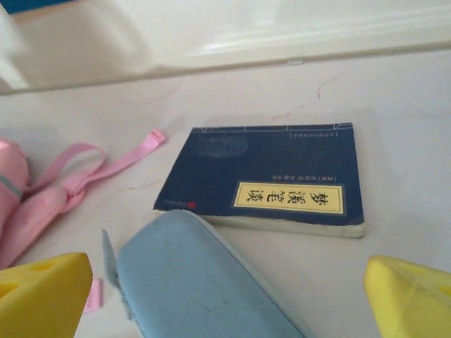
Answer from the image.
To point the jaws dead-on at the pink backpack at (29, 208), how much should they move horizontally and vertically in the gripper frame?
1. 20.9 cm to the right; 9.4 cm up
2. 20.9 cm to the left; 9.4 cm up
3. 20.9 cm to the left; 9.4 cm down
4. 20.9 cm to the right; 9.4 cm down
3. 20.9 cm to the left; 9.4 cm down
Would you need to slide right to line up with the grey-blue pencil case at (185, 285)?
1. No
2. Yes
1. No
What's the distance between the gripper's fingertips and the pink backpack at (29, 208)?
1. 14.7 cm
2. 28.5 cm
2. 28.5 cm
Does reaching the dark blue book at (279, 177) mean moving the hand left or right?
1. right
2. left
1. right
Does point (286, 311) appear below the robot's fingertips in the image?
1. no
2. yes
2. yes
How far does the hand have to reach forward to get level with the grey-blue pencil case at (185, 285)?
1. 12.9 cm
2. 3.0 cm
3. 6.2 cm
3. 6.2 cm
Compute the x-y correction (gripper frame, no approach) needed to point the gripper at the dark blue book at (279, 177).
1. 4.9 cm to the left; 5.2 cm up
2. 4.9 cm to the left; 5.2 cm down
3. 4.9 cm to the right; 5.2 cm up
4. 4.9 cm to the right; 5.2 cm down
4. 4.9 cm to the right; 5.2 cm down
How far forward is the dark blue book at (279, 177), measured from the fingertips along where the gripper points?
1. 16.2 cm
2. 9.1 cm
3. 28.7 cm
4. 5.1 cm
1. 16.2 cm
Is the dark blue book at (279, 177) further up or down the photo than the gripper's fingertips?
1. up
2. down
1. up
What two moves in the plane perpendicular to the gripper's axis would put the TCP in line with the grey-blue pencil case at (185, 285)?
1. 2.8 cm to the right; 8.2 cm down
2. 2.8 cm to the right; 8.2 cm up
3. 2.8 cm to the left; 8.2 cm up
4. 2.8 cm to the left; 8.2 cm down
4. 2.8 cm to the left; 8.2 cm down
